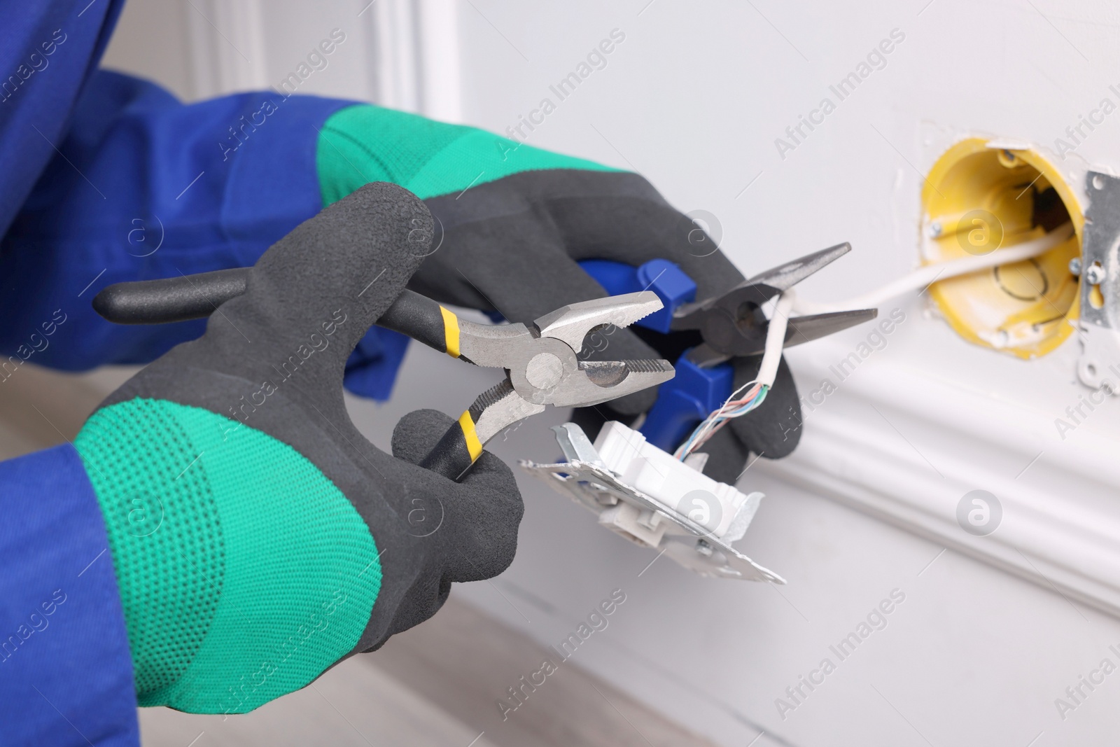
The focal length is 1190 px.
The larger object between the black rubber grip at pixel <234, 285> and the pliers at pixel <451, 335> turns out to be the pliers.
A gripper closing on the blue handled tool needs an opening of about 5.4cm.
From the image, the width of the glove cuff at pixel <224, 556> is estimated at 9.2cm.
From the image, the width of the pliers at pixel <451, 335> is estimated at 4.8cm.
The breadth of the green and gray work glove at pixel <285, 479> is about 12.5cm.
